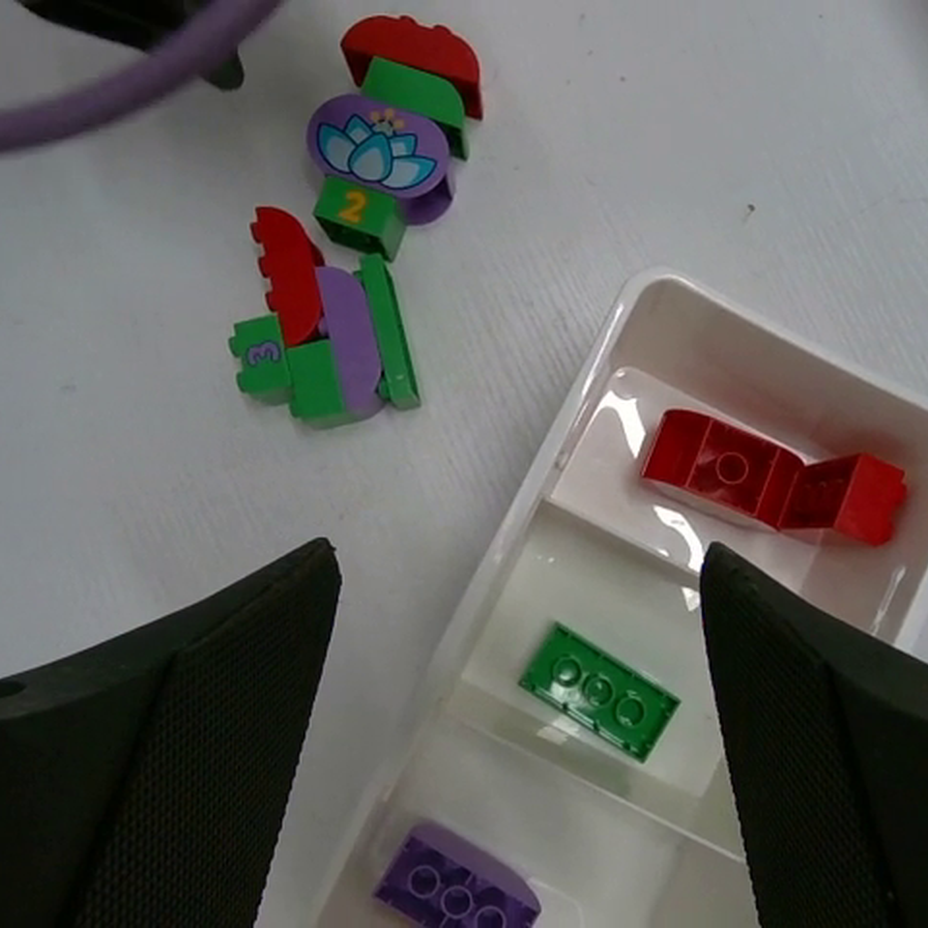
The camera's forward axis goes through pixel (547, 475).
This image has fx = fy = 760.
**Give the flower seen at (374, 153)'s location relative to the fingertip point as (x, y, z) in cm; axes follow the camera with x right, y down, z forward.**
(-6.9, -15.6, 17.6)

